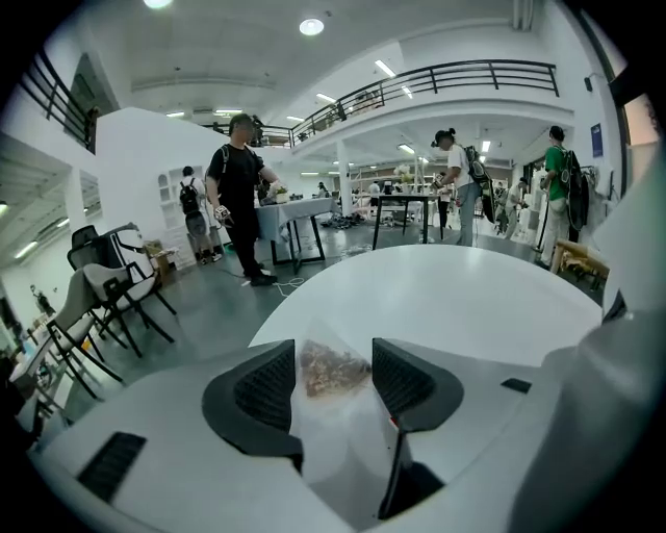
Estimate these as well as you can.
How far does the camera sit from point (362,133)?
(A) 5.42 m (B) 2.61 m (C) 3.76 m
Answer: (C) 3.76 m
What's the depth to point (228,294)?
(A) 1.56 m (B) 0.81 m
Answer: (A) 1.56 m
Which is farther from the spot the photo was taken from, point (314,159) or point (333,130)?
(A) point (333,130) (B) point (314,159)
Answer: (B) point (314,159)
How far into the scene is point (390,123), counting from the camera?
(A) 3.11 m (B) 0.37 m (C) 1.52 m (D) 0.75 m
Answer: (A) 3.11 m
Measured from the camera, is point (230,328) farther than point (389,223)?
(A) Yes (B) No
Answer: (B) No
